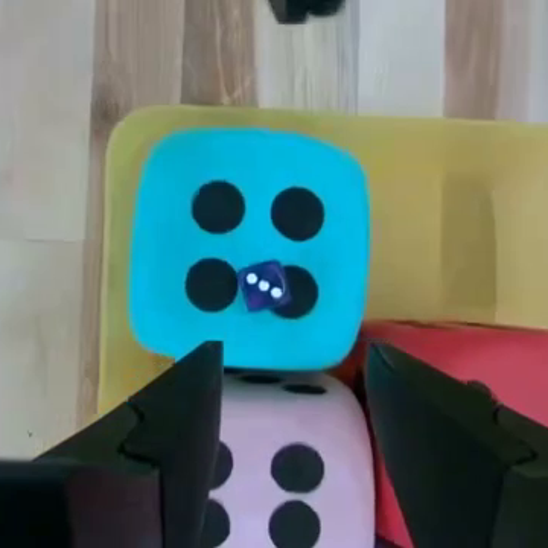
**Question:** To spot the yellow tray at (522,198) near the end of an edge-to-edge sweep of the photo, should the sweep begin at the right or left edge?
**Answer:** left

**Question:** If the camera pans steadily, which direction, left or right, makes the yellow tray at (522,198) drop out of view soonest?
**Answer:** left

